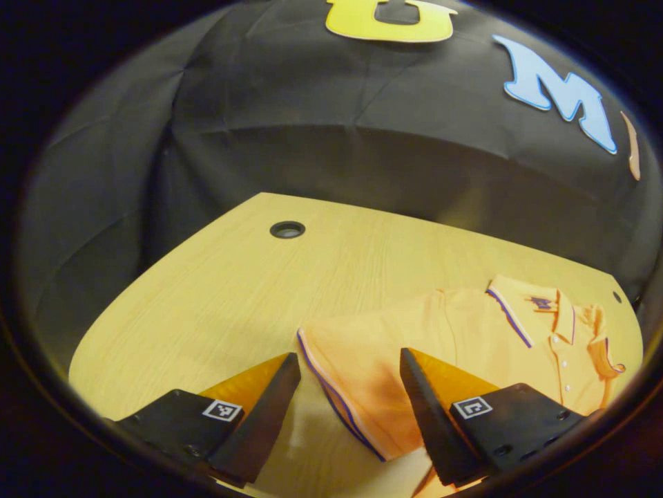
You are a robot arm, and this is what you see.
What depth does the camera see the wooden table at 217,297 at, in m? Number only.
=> 0.214
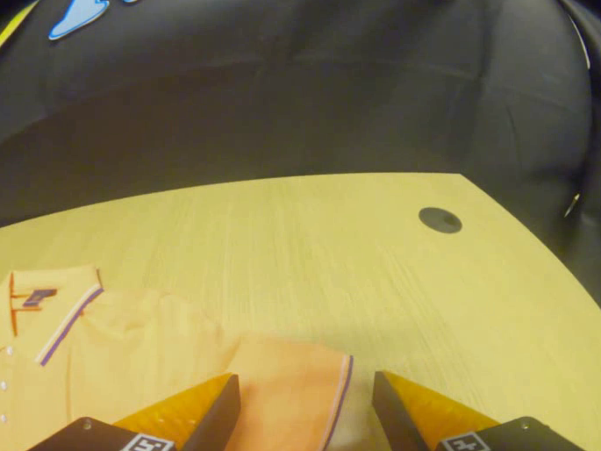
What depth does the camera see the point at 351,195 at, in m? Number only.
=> 0.344
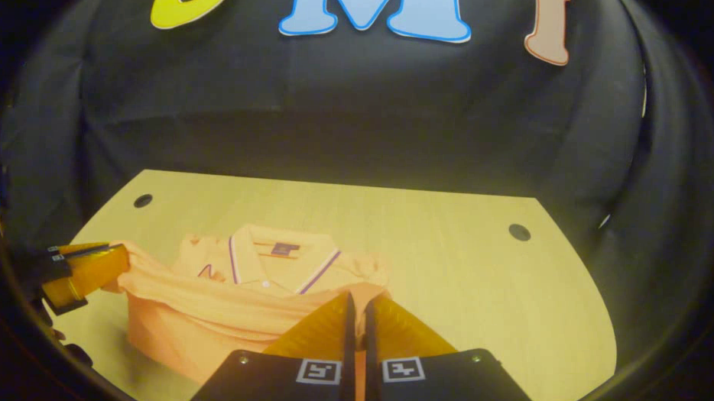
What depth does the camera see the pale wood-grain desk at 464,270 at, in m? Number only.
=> 0.354
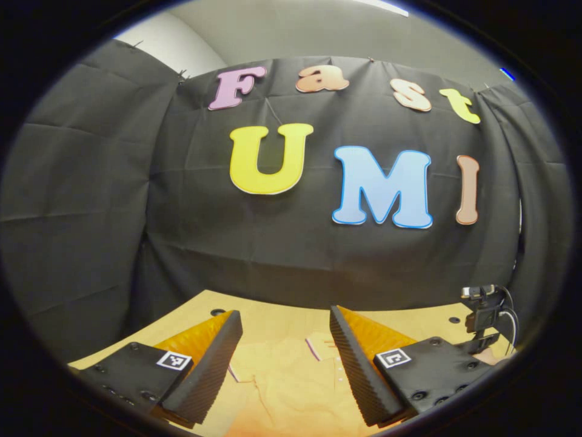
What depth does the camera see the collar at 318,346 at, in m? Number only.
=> 0.435
